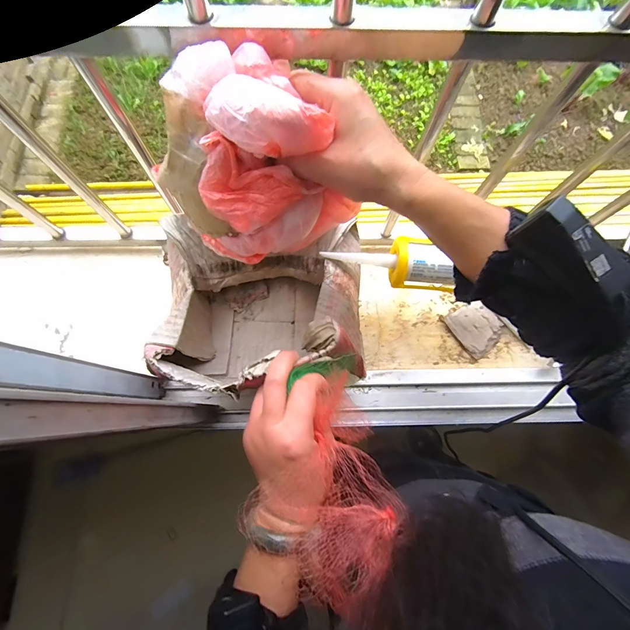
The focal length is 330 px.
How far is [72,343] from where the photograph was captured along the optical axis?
467 mm

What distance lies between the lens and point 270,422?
0.27 meters

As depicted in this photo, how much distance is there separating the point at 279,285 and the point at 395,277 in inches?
7.17

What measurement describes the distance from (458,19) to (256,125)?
16.9 centimetres

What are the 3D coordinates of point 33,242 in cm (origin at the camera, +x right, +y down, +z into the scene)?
(-45.8, -11.8, 53.7)

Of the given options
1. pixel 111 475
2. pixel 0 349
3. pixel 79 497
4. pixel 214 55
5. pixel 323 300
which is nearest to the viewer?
pixel 0 349

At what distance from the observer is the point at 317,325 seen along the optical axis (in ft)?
1.14

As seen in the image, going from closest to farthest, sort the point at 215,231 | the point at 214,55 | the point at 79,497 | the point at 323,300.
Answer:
the point at 214,55 → the point at 215,231 → the point at 323,300 → the point at 79,497

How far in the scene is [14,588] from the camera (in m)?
1.28

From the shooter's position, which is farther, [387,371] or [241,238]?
[387,371]

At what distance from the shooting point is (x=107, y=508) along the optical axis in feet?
5.61

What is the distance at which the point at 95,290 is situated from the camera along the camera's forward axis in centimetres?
50.9

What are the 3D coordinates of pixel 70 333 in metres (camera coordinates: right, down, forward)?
(-0.350, 0.026, 0.472)

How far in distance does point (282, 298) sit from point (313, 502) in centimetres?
29.1

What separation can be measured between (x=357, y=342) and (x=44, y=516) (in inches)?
68.94

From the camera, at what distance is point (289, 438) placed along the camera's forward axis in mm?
263

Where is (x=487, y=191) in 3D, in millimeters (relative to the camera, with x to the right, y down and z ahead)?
(209, -149, 398)

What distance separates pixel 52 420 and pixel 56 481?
5.975ft

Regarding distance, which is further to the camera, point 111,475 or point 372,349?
point 111,475

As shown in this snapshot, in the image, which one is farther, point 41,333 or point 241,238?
point 41,333

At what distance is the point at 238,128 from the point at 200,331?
0.29m

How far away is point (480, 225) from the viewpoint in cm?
24.3

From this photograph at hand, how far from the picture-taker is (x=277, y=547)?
0.27m
